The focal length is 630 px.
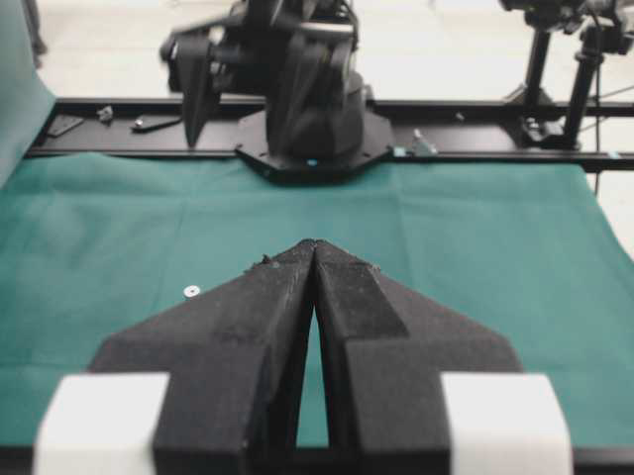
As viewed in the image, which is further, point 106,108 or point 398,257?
point 106,108

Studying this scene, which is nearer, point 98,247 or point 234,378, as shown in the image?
point 234,378

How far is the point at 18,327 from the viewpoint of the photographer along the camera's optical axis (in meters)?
0.493

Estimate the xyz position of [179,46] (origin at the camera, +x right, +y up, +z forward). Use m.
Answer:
(-0.083, 0.124, 0.415)

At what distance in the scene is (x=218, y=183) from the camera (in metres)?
0.664

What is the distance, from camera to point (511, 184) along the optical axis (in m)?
0.674

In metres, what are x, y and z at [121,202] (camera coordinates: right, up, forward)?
(-0.185, 0.031, 0.634)

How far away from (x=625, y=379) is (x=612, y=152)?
1.179 feet

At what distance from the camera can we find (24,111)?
0.709 meters

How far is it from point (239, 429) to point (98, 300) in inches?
19.56

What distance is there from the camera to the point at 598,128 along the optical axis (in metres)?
0.795

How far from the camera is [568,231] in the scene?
24.06 inches

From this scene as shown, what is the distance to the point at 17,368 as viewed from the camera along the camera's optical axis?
18.10 inches

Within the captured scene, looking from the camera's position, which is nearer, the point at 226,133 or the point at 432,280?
the point at 432,280

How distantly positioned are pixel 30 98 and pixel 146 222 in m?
0.250

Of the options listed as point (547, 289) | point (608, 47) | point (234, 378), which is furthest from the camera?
point (608, 47)

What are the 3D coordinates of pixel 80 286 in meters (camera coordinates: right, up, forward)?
(-0.190, -0.045, 0.531)

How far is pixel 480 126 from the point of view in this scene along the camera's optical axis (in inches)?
31.01

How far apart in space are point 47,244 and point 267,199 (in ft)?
0.703

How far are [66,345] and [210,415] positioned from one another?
1.530ft

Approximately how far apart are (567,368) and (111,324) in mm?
353

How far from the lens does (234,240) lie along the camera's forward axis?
586 millimetres

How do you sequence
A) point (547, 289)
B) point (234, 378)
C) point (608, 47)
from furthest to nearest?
1. point (608, 47)
2. point (547, 289)
3. point (234, 378)
